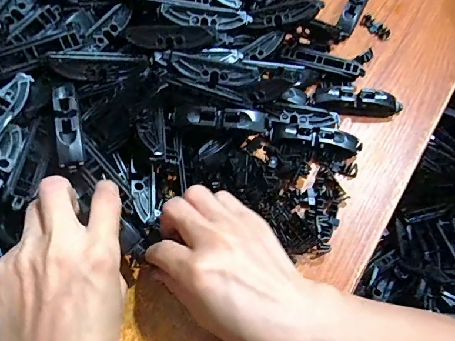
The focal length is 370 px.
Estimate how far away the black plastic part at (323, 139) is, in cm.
31.7
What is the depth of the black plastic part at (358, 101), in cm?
33.3
